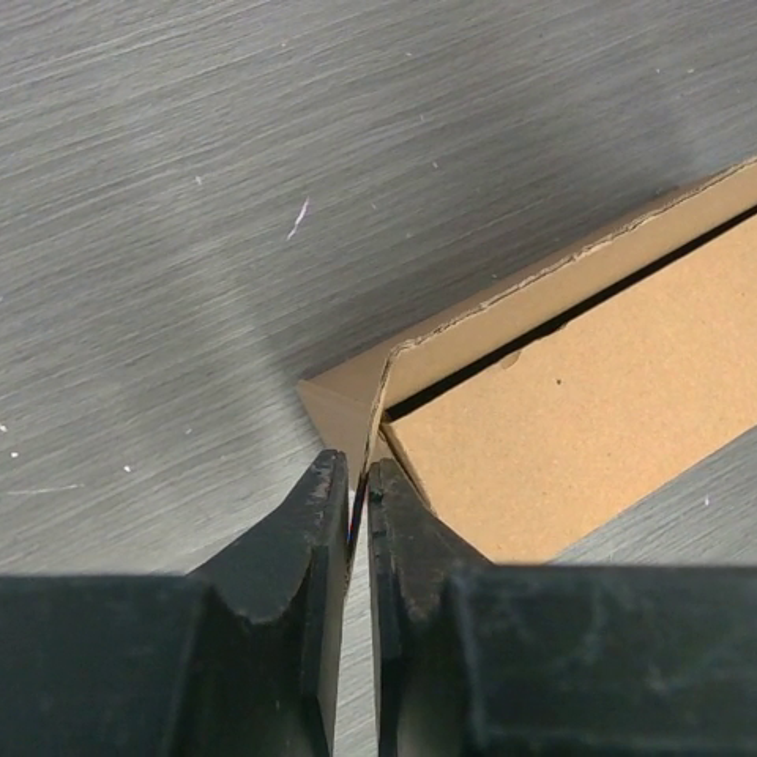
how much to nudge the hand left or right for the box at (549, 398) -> 5.4 cm to the right
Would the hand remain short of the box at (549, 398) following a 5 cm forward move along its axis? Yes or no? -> no
